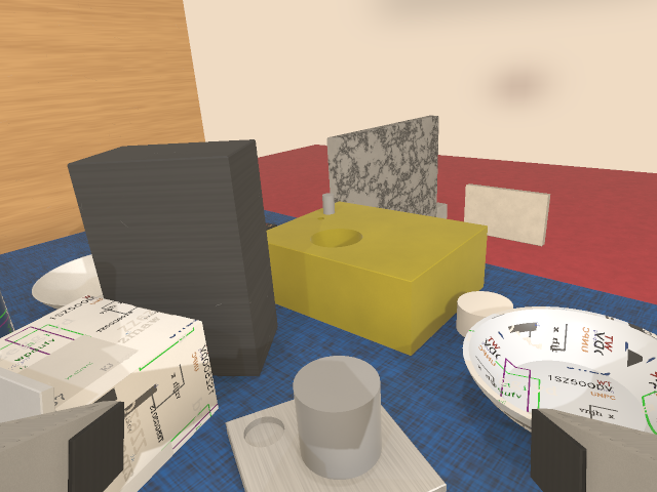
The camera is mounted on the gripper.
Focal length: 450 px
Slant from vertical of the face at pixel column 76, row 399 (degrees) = 90
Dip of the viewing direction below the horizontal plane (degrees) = 21
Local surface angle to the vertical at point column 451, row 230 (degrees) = 90
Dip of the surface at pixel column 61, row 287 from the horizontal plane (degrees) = 43
